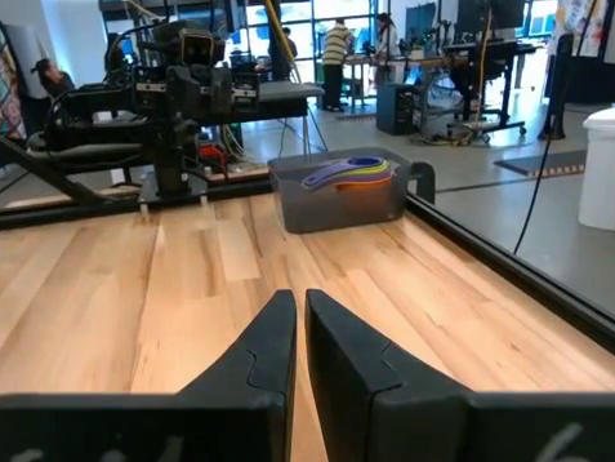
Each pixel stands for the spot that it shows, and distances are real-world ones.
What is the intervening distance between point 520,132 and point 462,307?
5.13 m

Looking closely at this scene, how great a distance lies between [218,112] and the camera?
1.912ft

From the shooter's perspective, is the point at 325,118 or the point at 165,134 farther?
the point at 325,118

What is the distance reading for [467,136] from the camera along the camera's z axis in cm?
476.7

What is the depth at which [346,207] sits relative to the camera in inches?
23.72

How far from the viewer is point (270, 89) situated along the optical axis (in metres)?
1.15

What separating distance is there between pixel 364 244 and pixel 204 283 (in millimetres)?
216

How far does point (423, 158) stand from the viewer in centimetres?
426.9

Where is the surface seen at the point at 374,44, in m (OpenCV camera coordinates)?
(0.812, -2.298, 5.260)

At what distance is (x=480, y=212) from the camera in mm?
2906

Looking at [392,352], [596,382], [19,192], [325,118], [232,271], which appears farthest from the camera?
[325,118]

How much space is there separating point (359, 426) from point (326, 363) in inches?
0.69

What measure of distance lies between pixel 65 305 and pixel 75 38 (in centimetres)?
574.6

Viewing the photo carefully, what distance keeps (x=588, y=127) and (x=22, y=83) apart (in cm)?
580.8

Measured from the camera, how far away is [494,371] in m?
0.34

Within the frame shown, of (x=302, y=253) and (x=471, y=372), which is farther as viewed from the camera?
(x=302, y=253)

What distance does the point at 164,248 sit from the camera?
579mm

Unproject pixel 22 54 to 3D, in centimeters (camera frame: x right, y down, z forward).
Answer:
(-352.9, -218.9, 480.2)

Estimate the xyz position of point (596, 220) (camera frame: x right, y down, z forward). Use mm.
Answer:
(1693, -64, 2637)

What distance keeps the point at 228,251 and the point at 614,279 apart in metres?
2.15

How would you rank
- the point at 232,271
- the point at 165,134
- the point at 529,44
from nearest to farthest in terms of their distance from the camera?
the point at 232,271
the point at 165,134
the point at 529,44

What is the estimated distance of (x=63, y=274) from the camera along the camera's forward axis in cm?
52.2

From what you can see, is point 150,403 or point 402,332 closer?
point 150,403
